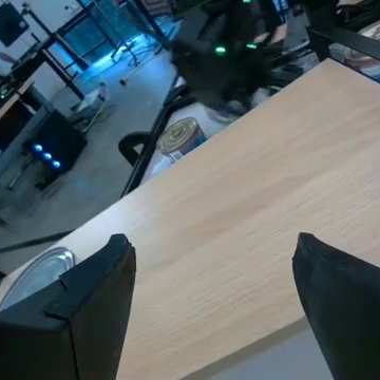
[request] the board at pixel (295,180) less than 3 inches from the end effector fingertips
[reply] nope
